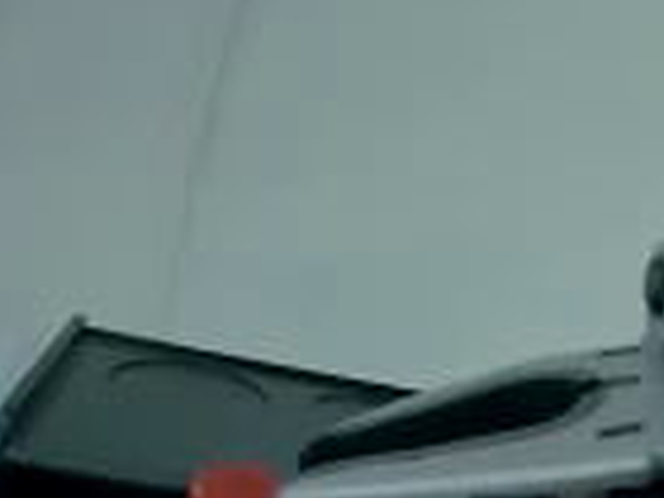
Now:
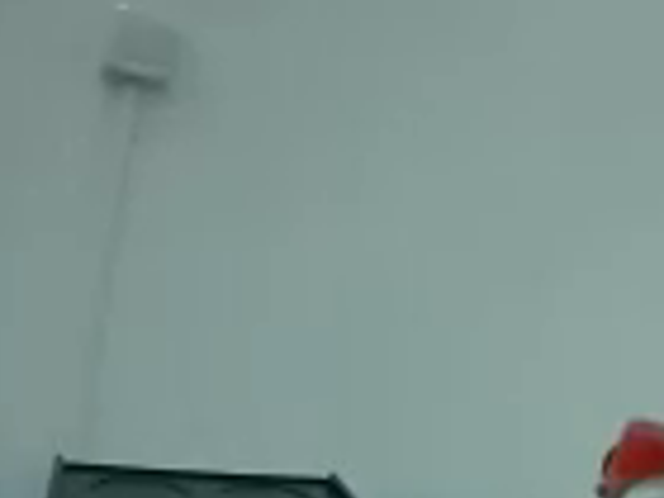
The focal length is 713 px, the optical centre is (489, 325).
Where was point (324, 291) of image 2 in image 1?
[476, 162]
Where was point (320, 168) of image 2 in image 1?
[489, 6]
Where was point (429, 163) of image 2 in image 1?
[624, 20]
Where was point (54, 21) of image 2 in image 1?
out of view
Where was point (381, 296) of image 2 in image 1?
[546, 178]
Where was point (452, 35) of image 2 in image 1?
out of view
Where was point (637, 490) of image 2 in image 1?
moved
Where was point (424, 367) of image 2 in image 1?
[585, 275]
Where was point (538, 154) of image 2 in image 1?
out of view
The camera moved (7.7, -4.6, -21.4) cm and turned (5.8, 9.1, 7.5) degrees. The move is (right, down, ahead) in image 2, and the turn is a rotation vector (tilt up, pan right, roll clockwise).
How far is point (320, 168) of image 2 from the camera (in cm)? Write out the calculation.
Match in image 1: (489, 6)
Lens distortion: too large to triangulate
Depth ≈ 101.4 cm
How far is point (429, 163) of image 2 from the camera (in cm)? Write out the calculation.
Match in image 1: (624, 20)
Lens distortion: too large to triangulate
Depth ≈ 108.3 cm
